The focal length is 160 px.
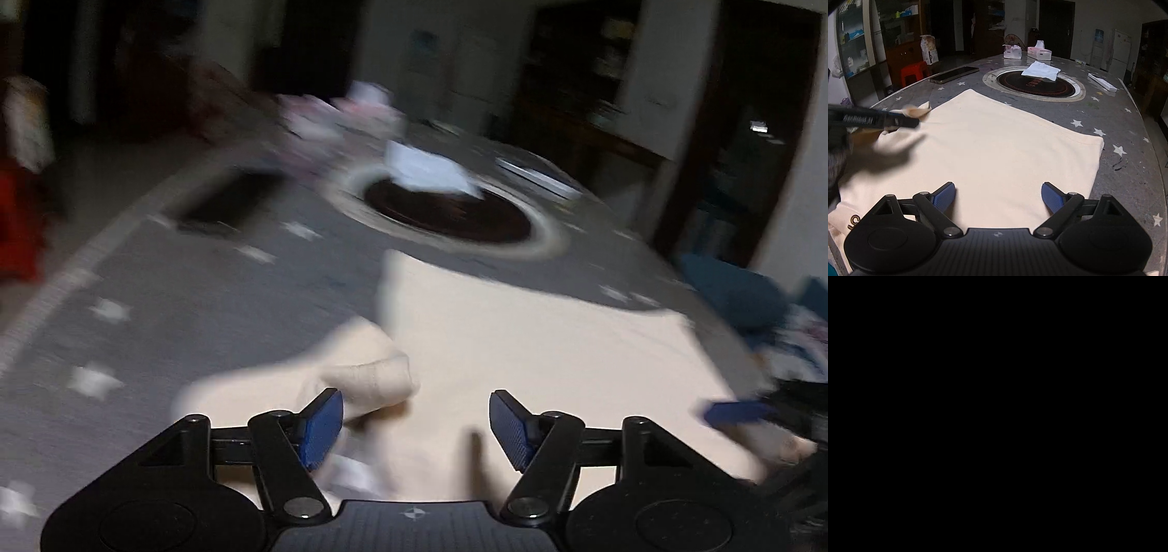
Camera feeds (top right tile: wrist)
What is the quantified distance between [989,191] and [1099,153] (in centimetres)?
16.0

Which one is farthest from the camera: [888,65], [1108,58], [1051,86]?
[1108,58]

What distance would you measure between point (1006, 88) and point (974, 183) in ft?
0.961

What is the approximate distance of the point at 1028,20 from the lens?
10.326 feet

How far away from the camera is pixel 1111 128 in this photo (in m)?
0.259

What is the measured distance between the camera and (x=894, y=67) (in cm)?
154.7

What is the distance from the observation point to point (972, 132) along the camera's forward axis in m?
0.231

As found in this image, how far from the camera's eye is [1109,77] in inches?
24.35

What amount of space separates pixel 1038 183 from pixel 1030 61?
659 millimetres

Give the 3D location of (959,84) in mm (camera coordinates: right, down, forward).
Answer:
(-107, -175, 409)

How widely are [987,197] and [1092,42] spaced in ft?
16.346

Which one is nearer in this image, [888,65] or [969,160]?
[969,160]

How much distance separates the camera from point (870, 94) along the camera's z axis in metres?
1.388

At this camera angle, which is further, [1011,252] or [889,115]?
[889,115]

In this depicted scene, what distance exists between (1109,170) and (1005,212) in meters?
0.159

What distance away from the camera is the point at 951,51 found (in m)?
4.131

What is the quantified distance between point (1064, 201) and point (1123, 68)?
15.370 ft

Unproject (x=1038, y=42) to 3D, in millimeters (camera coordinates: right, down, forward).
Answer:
(221, -581, 712)

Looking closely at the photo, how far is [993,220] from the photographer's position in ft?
0.440

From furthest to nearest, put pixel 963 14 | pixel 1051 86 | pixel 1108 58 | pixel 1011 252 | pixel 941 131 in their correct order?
pixel 963 14 → pixel 1108 58 → pixel 1051 86 → pixel 941 131 → pixel 1011 252

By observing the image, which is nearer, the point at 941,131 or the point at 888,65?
the point at 941,131

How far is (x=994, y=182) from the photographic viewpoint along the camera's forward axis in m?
0.167

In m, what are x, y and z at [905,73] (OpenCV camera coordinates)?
(-1.167, -0.930, 1.592)
